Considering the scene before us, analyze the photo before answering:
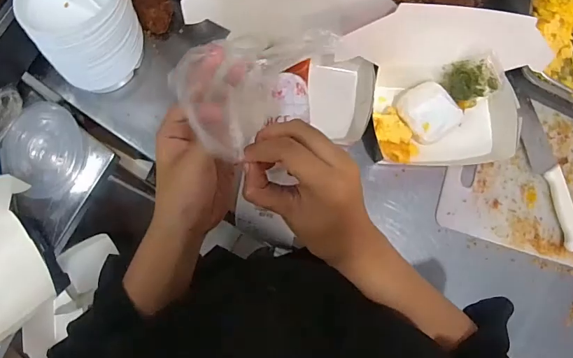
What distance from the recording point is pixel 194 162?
30.1 centimetres

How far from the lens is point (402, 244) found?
0.55 metres

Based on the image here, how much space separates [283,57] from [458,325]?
0.27 metres

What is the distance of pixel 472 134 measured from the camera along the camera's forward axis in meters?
0.56

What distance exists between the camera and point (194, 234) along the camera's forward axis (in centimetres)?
32.6

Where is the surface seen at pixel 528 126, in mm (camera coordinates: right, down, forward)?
(366, -73, 572)

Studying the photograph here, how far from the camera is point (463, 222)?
551mm

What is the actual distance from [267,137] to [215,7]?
255 mm

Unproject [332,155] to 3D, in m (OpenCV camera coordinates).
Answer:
(0.031, -0.016, 0.288)

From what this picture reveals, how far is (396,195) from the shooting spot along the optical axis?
0.56 m

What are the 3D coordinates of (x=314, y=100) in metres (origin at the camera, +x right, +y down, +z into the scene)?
(0.038, -0.106, 0.574)

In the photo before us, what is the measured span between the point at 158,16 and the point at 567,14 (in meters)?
0.61

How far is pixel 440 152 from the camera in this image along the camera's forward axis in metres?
0.56

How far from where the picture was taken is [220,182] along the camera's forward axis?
0.33 meters

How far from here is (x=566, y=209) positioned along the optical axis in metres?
0.54
